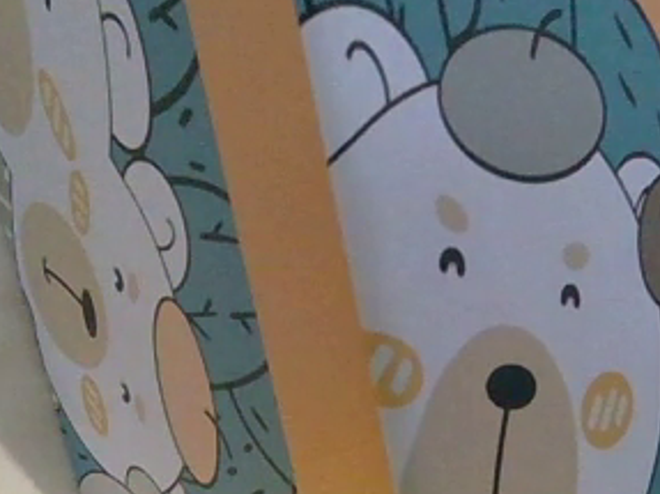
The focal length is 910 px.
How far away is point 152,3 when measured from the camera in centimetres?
7.8

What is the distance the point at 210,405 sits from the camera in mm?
89

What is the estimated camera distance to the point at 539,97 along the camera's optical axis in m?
0.08

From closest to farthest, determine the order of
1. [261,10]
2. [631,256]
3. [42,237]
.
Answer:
[261,10] → [631,256] → [42,237]

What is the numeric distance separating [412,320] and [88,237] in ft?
0.14

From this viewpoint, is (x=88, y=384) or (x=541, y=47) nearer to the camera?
(x=541, y=47)

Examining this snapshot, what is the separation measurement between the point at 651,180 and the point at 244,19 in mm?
46

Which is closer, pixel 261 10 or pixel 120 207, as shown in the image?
pixel 261 10

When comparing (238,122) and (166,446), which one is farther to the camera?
(166,446)

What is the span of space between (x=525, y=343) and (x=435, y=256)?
0.01 metres

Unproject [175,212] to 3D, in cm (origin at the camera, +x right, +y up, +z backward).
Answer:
(-1.4, 0.3, -8.4)

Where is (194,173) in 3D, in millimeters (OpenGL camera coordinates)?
(-12, 6, -80)

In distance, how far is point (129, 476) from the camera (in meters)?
0.11

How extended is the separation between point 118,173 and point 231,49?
2.4 centimetres

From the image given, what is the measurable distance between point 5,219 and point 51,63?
0.102 ft

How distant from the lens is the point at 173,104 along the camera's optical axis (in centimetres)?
8.0

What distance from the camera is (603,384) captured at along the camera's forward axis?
0.09m

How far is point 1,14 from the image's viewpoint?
0.10m

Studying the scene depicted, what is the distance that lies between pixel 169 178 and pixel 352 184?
0.02 meters

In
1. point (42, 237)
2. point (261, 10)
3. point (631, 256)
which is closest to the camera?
point (261, 10)

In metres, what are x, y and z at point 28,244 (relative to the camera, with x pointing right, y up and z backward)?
(-0.037, 0.000, -0.114)

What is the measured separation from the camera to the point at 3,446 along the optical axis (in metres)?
0.12

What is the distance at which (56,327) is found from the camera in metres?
0.12
